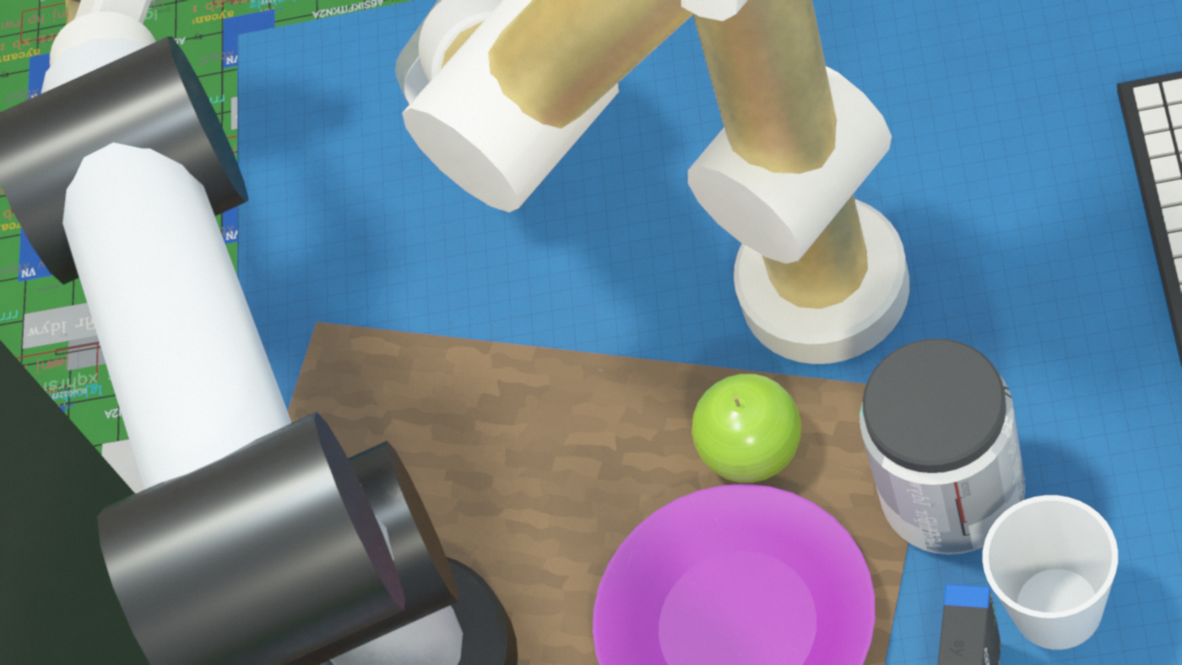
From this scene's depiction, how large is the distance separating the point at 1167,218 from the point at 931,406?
25.5cm

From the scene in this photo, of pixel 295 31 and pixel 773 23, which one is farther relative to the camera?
pixel 295 31

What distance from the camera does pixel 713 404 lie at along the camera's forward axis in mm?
1531

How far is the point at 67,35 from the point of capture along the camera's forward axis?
4.625ft

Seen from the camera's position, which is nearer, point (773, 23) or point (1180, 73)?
point (773, 23)

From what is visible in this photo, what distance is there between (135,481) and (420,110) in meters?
1.341

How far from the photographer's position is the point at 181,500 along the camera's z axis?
3.654 ft

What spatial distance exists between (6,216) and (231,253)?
291 millimetres

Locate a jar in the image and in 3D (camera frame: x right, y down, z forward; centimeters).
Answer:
(941, 444), at (20.0, 6.4, 141.2)

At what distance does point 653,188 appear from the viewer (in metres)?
1.692

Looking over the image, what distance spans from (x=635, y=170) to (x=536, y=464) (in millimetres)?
229

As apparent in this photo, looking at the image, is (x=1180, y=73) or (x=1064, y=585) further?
(x=1180, y=73)

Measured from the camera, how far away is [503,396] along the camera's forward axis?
5.369 feet

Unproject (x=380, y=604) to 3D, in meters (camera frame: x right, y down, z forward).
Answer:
(-0.095, 0.123, 1.118)

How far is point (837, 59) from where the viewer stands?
1.711 metres

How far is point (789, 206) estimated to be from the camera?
144.0 centimetres

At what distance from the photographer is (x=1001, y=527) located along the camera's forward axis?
1438 mm

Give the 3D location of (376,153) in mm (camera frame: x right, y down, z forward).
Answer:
(-152, -127, 1757)
